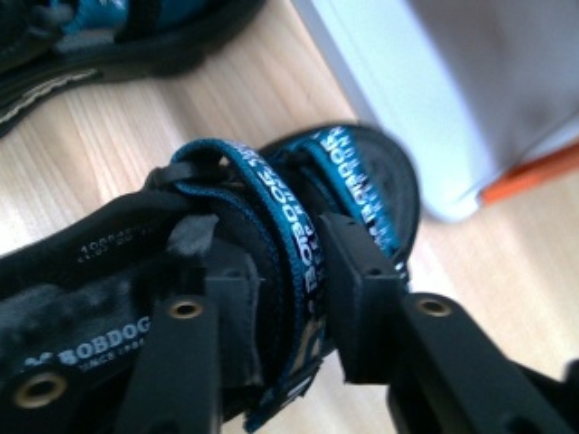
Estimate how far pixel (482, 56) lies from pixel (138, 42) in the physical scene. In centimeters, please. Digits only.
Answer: 19.1
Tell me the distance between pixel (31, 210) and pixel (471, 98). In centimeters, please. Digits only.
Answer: 22.5
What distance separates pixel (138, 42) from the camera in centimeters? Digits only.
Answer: 14.5
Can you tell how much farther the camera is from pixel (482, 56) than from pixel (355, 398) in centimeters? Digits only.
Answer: 5.1
